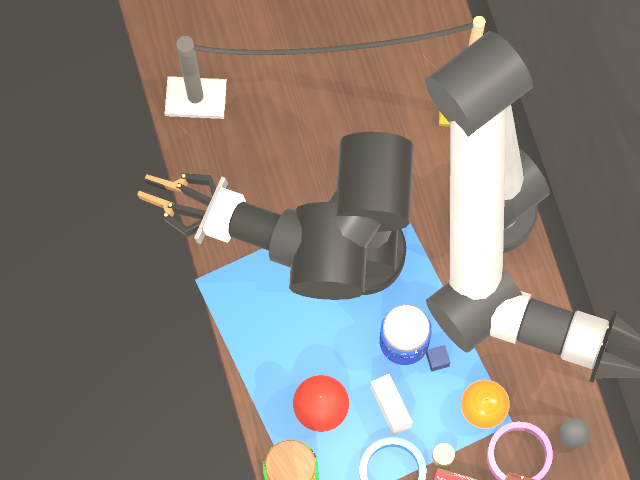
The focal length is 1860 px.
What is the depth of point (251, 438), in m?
2.70
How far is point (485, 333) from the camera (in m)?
2.58
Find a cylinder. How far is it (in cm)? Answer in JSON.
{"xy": [443, 455], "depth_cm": 266.0}
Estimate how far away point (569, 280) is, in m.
3.73
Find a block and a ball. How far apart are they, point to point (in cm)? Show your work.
Block: at (438, 358), depth ≈ 269.7 cm
Ball: at (574, 433), depth ≈ 265.3 cm
Gap across the image ≈ 21.8 cm
Depth gap = 269.7 − 265.3 = 4.4 cm
Total distance = √(gap across the image² + depth gap²) = √(21.8² + 4.4²) = 22.2 cm
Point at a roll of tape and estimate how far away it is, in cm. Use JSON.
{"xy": [526, 428], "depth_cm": 267.3}
